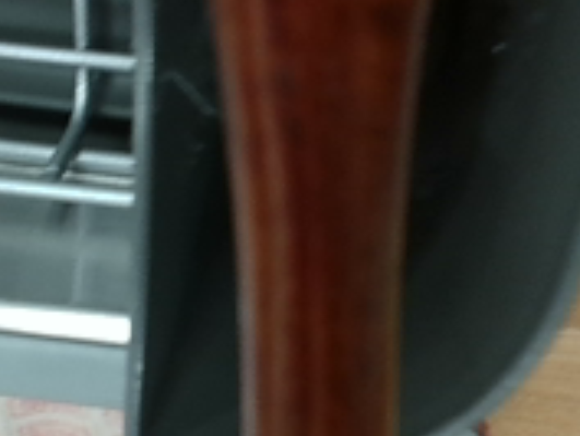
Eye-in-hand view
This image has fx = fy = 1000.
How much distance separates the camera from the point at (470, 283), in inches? 6.1
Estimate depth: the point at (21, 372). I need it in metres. 0.182
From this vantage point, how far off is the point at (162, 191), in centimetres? 12.7
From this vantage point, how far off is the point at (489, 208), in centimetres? 16.0
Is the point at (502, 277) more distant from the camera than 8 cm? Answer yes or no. yes
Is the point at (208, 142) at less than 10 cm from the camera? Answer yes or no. no
